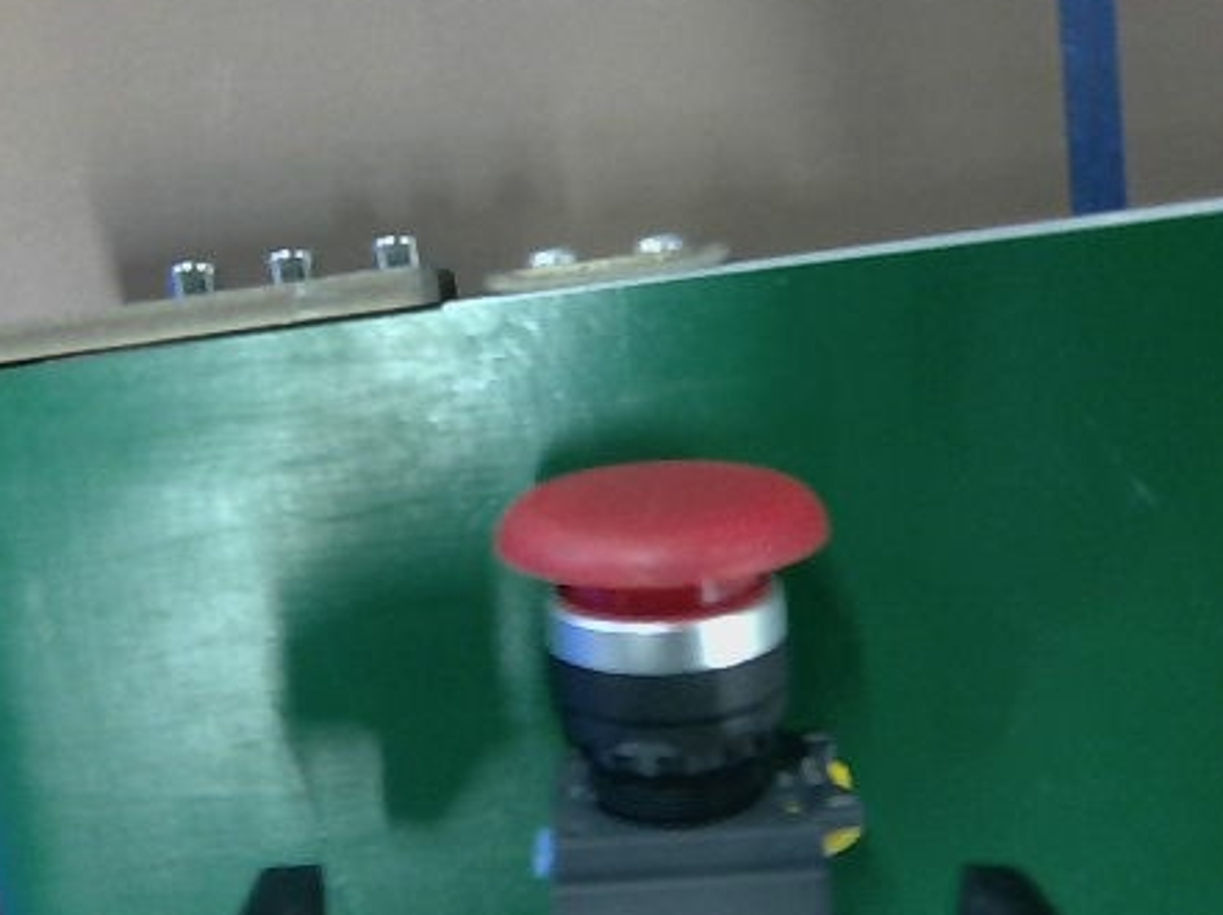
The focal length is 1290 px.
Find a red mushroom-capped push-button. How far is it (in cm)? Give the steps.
Pixel: (655, 536)
Endpoints: (497, 539), (825, 539)
Size in pixels = 825 - 497 = 328 px
Real size: about 4.2 cm
Depth = focal length * real size / size in pixels = 1290 * 4.2 / 328 = 16.5 cm
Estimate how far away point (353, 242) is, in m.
0.24
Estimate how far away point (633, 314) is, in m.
0.17
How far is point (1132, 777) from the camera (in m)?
0.18
